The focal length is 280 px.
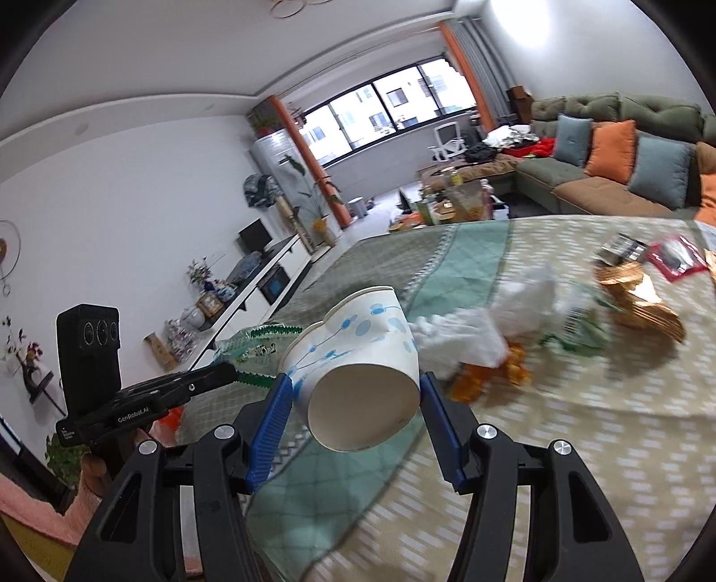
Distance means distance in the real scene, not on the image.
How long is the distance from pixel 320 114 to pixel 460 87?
97.88 inches

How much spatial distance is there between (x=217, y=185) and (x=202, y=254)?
2.905 ft

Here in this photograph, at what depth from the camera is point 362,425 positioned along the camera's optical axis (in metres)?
0.105

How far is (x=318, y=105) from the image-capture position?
3.840 meters

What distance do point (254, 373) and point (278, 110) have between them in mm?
3907

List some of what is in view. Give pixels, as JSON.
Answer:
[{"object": "red packet", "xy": [675, 259]}, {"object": "gold foil bag", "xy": [640, 295]}]

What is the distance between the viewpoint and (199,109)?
2.042m

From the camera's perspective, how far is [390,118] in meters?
3.828

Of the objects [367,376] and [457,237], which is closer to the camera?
[367,376]

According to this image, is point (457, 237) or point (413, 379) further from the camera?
point (457, 237)

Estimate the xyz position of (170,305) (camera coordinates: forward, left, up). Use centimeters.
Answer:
(169.9, 133.3, 1.9)

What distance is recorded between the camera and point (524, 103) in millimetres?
1925

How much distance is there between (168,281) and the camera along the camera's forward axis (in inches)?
67.83

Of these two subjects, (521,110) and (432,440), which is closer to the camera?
(432,440)

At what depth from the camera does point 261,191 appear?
281.8 centimetres

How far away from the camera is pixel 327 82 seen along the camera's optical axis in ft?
10.900

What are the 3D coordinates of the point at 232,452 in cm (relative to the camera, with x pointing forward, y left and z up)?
(6.7, 3.5, -4.2)

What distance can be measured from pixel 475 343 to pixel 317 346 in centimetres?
9.3
